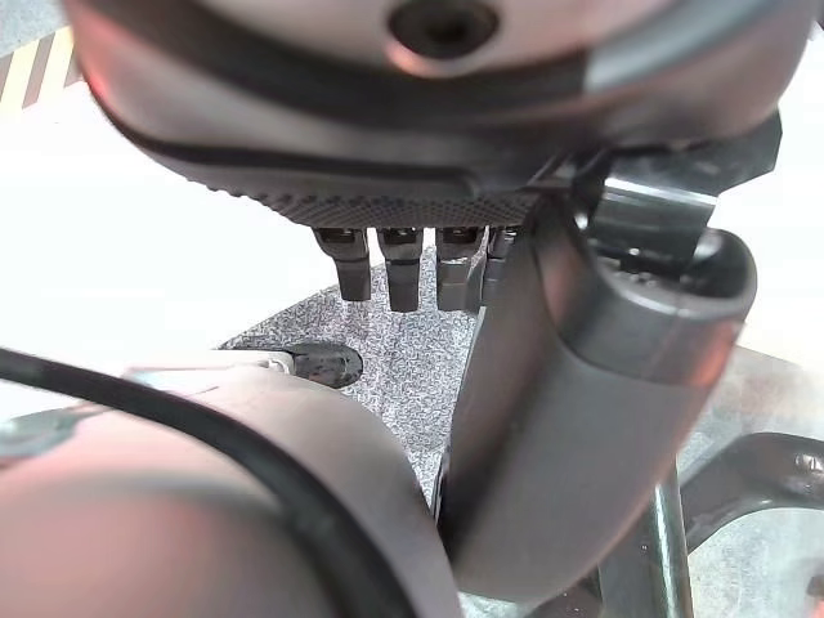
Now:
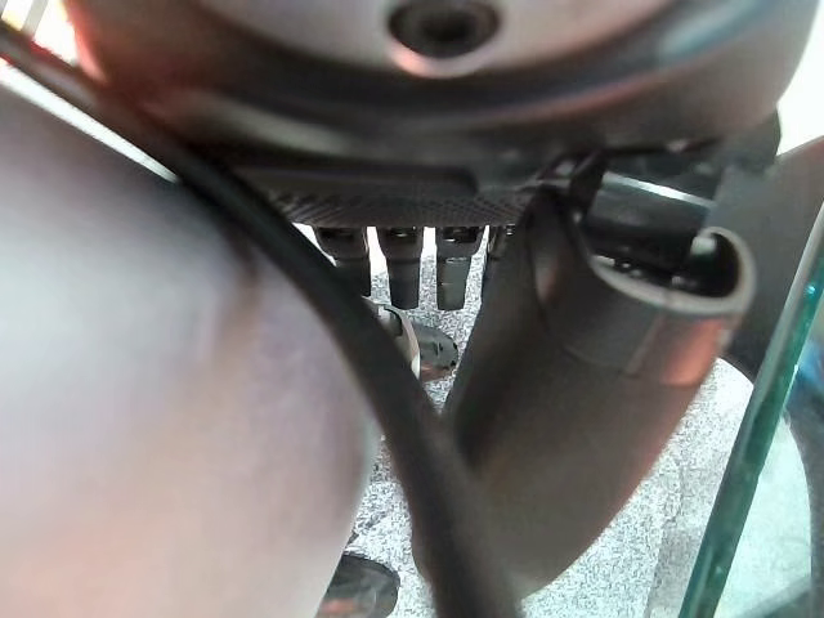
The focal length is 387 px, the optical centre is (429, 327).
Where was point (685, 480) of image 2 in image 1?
hidden
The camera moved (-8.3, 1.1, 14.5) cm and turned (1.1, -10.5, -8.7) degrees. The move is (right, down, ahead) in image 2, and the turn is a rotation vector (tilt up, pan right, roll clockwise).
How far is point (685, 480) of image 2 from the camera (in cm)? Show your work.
In image 1: hidden, so can't triangulate
Estimated depth ≈ 61.3 cm
